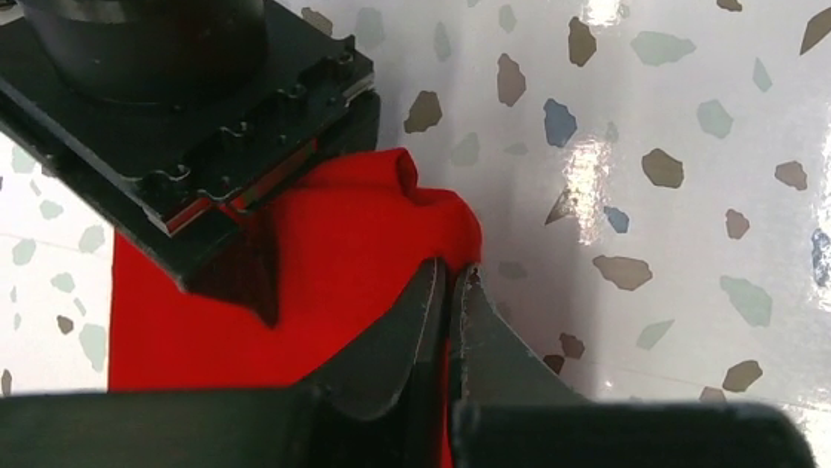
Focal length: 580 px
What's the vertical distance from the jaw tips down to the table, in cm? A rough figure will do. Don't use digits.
eight centimetres
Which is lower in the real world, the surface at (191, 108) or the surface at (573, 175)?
the surface at (573, 175)
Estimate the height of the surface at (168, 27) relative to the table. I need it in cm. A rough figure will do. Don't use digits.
twelve centimetres
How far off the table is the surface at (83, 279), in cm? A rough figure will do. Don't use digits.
zero centimetres
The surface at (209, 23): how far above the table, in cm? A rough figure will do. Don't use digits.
eleven centimetres
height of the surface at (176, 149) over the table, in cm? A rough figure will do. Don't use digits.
ten centimetres
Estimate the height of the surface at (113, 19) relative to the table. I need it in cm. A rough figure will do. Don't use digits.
thirteen centimetres
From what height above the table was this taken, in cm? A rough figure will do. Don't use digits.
twenty-two centimetres
